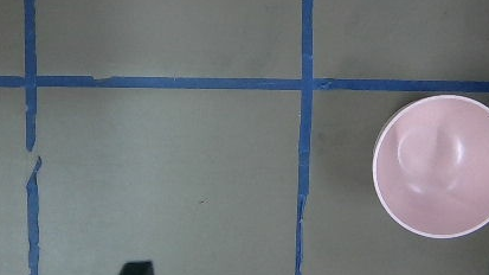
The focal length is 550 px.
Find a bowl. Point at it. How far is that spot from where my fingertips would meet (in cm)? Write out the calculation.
Where the fingertips would meet: pixel (319, 271), depth ≈ 16.0 cm
Bowl: pixel (445, 165), depth ≈ 50.0 cm
Ahead = object depth - fingertip depth = 50.0 - 16.0 = 34.0 cm
Right of the fingertips ≈ 14.1 cm
Down from the fingertips ≈ 2.6 cm
Distance = √(ahead² + right² + down²) = √(34.0² + 14.1² + 2.6²) = 36.9 cm
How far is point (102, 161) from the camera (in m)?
0.491
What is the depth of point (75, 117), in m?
0.486
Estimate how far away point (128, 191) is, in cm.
49.4
